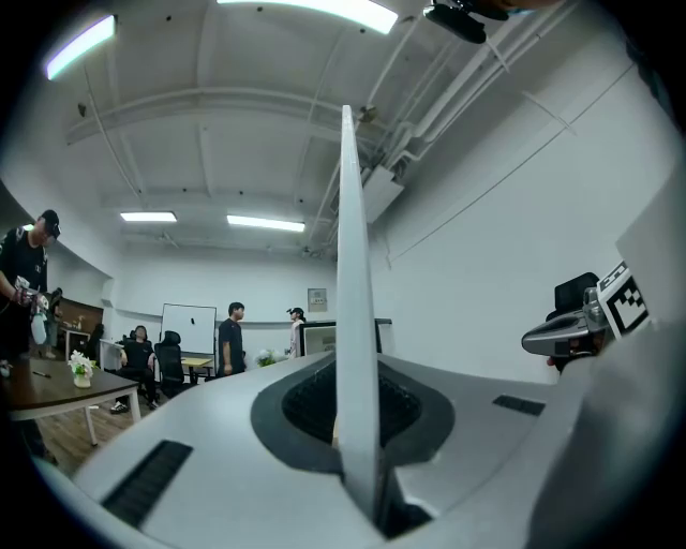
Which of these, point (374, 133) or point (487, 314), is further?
point (374, 133)

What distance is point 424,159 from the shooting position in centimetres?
202.1

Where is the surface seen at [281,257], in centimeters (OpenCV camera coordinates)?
(-153.7, -30.2, 380.5)

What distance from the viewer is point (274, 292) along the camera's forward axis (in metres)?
3.431

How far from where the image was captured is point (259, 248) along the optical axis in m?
3.421

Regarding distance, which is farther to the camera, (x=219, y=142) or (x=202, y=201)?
(x=202, y=201)

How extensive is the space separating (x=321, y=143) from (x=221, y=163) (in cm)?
152.4

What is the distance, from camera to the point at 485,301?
129.3cm

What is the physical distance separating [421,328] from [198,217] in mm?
4282

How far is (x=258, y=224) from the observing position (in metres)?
2.348

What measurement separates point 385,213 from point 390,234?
452 millimetres

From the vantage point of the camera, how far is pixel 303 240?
3.684m

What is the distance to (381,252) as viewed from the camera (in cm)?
281.9

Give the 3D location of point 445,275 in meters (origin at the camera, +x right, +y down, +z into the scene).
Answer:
(1.200, 0.058, 1.740)

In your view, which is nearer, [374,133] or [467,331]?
[467,331]

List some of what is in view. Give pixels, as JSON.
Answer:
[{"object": "shelf", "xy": [354, 280]}]

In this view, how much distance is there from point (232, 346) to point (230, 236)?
2.406 meters

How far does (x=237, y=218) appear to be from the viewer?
2.132m
